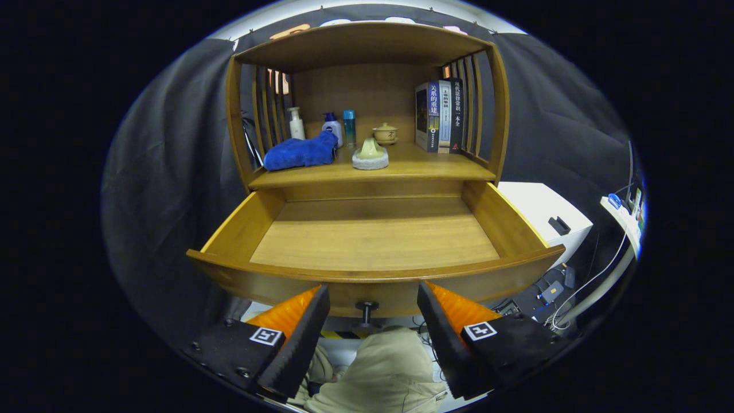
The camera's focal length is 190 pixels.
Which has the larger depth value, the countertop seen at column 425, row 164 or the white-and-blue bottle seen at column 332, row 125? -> the white-and-blue bottle
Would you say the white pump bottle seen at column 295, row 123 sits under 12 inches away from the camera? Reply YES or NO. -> NO
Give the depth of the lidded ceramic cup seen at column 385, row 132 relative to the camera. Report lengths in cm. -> 49.7 centimeters
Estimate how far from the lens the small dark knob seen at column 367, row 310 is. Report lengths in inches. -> 6.7 inches
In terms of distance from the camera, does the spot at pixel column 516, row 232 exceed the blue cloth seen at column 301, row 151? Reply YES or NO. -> NO
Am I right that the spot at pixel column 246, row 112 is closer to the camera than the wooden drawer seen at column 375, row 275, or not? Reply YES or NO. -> NO
